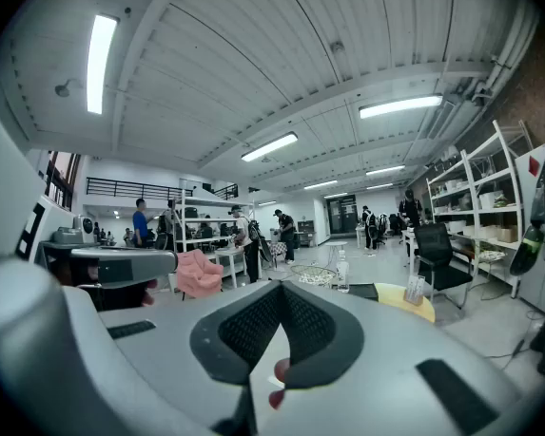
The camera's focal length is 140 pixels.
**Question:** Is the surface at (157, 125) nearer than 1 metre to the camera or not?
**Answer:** No

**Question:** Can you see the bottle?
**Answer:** Yes

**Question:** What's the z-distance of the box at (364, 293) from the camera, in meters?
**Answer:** 0.6

